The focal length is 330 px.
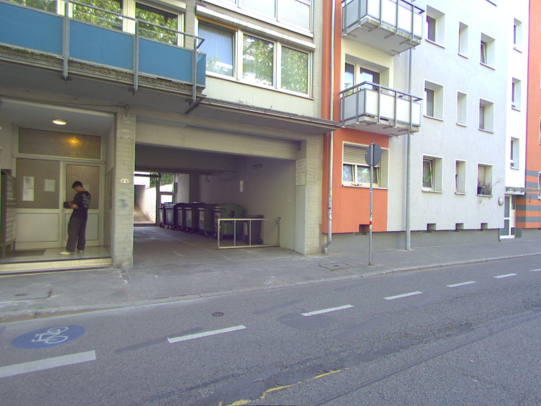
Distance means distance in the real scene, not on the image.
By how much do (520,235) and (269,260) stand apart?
1533 cm

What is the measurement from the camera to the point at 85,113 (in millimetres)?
7602

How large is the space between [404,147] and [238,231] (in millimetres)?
7051

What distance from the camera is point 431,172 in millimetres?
13534

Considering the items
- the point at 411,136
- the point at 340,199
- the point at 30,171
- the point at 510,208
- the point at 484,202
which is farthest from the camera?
the point at 510,208

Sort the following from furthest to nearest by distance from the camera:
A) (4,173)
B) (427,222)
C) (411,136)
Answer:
1. (427,222)
2. (411,136)
3. (4,173)

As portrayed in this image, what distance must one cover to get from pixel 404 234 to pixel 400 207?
0.94 m

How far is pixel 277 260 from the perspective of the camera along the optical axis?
8.84 m

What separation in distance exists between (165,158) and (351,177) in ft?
23.3

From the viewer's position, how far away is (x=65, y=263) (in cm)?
717

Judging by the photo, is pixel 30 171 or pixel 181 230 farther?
pixel 181 230

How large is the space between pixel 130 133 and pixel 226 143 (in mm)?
2660

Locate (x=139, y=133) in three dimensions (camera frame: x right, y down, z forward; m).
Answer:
(-3.20, -1.62, 8.12)

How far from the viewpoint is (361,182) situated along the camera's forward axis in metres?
11.5

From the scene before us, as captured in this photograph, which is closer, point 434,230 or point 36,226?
point 36,226

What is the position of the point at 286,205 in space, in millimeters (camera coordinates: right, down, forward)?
(533, 93, 11183)

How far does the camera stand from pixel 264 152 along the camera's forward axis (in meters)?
9.97

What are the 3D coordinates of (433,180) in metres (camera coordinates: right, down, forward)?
(6.58, -0.86, 13.44)

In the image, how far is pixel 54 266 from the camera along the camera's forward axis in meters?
7.02

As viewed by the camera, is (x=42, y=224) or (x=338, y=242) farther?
(x=338, y=242)

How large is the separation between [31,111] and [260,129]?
17.6 feet

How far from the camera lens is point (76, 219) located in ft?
26.3

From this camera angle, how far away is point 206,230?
14588mm
